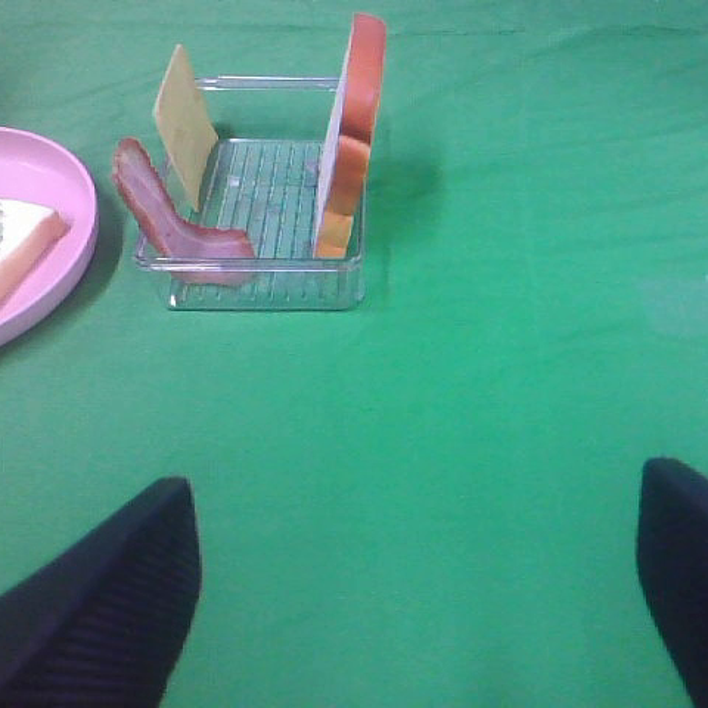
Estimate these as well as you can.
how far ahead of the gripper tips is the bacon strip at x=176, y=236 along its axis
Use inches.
roughly 14.1 in
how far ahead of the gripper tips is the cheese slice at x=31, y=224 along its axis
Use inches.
roughly 14.6 in
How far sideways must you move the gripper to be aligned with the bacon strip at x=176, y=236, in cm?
13.8 cm to the left
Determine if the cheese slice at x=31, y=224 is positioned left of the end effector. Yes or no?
yes
